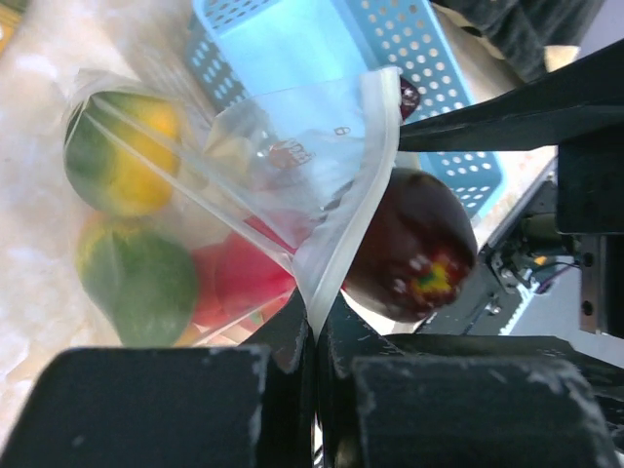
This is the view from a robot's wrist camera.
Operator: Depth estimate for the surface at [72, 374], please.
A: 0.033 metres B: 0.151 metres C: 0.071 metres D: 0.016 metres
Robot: A
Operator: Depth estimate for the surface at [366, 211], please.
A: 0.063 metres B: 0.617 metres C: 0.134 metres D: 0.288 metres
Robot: C
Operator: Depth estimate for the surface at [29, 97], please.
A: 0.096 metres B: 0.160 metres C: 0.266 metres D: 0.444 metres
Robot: C
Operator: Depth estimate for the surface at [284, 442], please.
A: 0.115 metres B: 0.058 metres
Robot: B
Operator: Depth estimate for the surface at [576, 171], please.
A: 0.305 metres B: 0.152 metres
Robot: B
